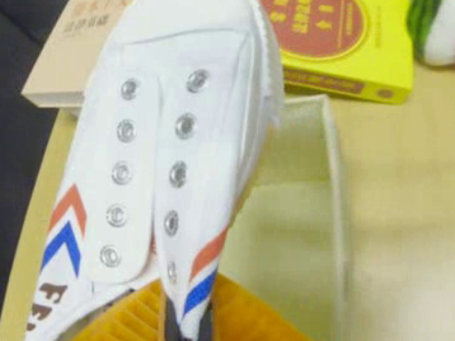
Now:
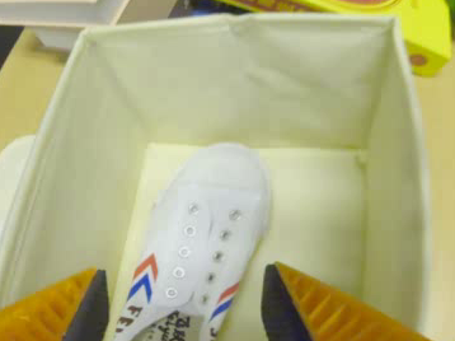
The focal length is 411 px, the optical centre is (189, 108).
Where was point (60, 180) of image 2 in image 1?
hidden
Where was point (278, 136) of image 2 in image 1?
[273, 176]
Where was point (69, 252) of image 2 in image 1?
hidden
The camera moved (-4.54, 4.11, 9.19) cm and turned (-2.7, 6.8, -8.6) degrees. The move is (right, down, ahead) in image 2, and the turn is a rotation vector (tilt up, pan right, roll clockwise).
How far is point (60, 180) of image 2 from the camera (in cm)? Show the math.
Same point in image 1: hidden, so can't triangulate
Estimated depth: about 21.9 cm
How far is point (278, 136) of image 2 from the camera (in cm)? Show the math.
Same point in image 1: (273, 176)
Lens distortion: too large to triangulate
Estimated depth: about 31.5 cm
